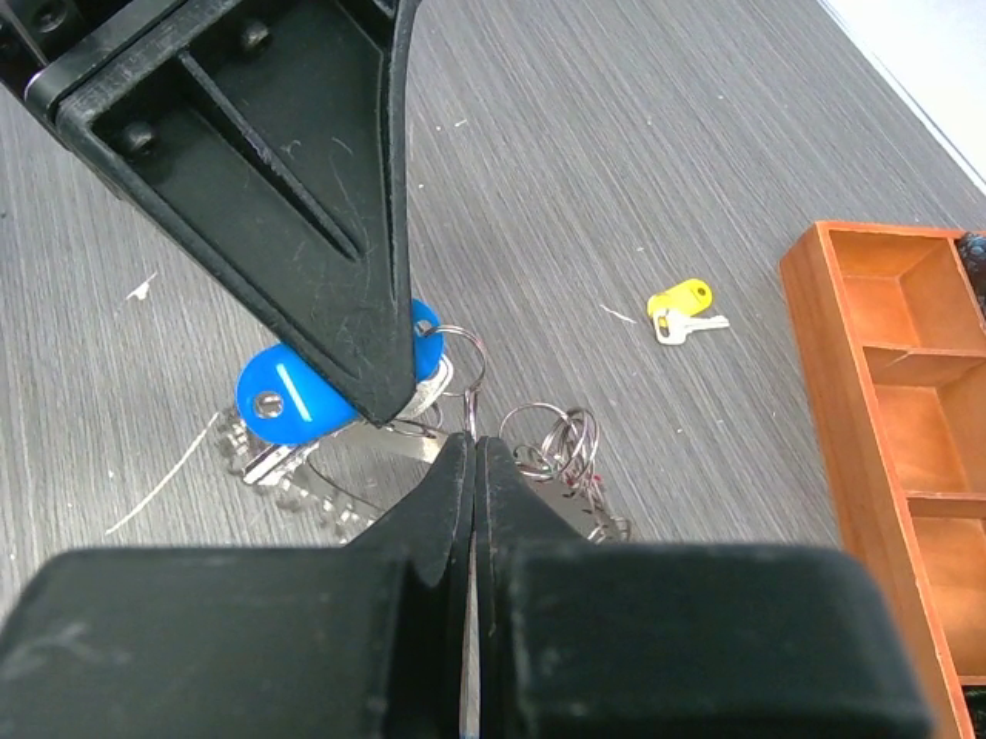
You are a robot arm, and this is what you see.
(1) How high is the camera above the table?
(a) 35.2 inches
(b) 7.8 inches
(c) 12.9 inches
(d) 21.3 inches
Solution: c
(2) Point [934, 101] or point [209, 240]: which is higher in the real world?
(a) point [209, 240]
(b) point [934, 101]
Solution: a
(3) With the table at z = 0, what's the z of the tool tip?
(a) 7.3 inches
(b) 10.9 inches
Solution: a
